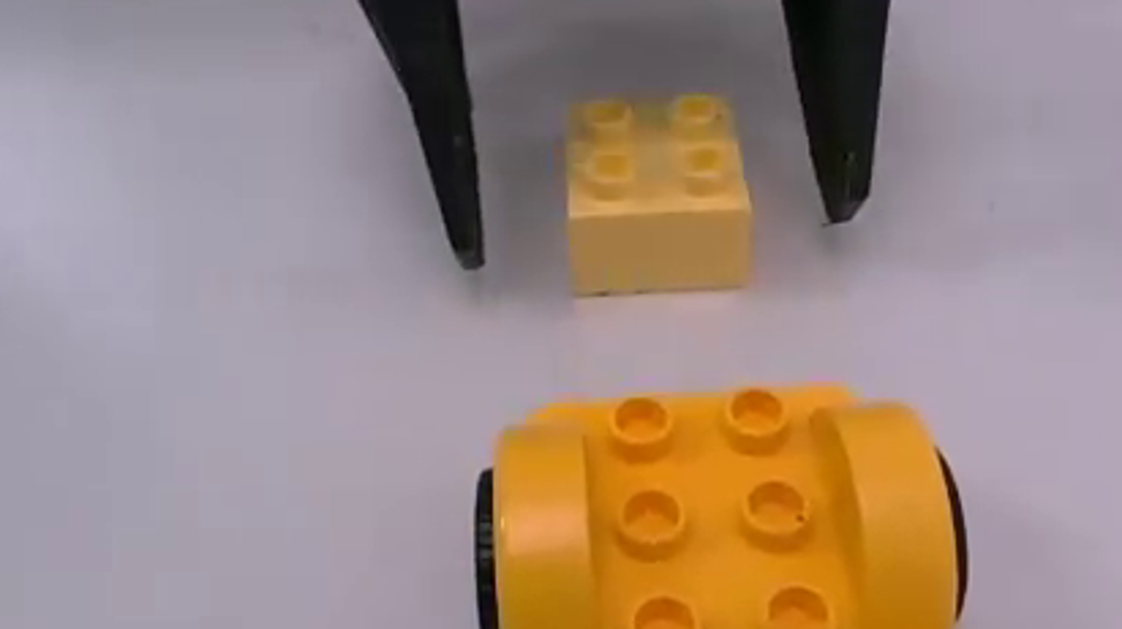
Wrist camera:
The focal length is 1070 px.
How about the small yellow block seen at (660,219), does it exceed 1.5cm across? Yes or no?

Yes.

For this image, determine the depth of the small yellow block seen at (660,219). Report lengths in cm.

Approximately 18.5cm.

